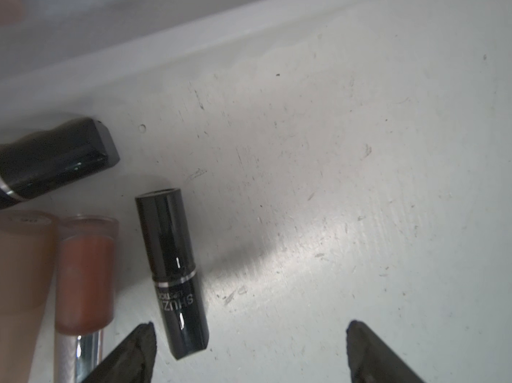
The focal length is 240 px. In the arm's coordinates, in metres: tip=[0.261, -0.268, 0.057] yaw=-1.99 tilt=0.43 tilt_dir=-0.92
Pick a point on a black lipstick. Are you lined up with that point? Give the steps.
Black lipstick: at (158, 205)
Where the gripper would land: (222, 278)
Gap right in the image ≈ -0.031 m
Gap up in the image ≈ 0.043 m
Image right, in the arm's axes = (cos(yaw), sin(yaw)) = (cos(-1.99), sin(-1.99)) = (-0.407, -0.913)
Image up, in the arm's axes = (-sin(yaw), cos(yaw)) = (0.913, -0.407)
Move = gap right × image right + gap up × image up = -0.031 × (-0.407, -0.913) + 0.043 × (0.913, -0.407) = (0.052, 0.011) m
New position = tip + move = (0.261, -0.268) + (0.052, 0.011) = (0.313, -0.257) m
Distance to move = √(0.052² + 0.011²) = 0.053 m
Lined up (within 0.02 m)? 0.053 ≥ 0.02, so no
